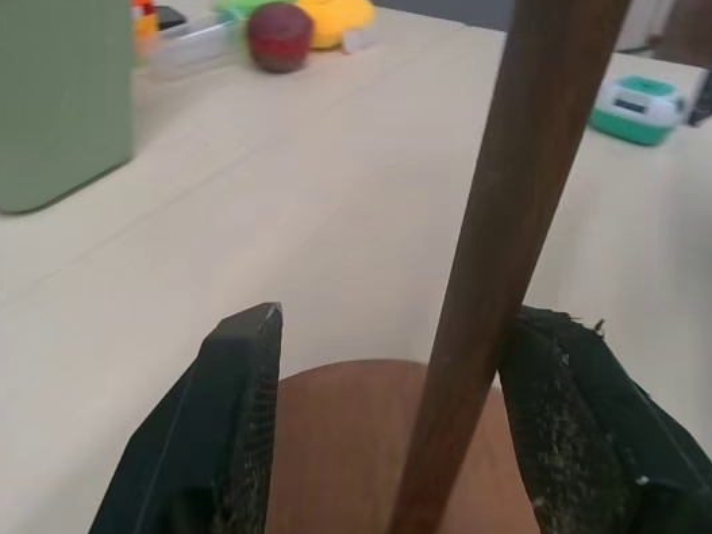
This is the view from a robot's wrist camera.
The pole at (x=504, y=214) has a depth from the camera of 7.3 centimetres.
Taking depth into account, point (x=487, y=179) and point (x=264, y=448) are 4.9 centimetres apart.
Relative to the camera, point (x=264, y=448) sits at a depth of 7.4 centimetres.
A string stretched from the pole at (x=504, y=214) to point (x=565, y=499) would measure 3.9 centimetres.
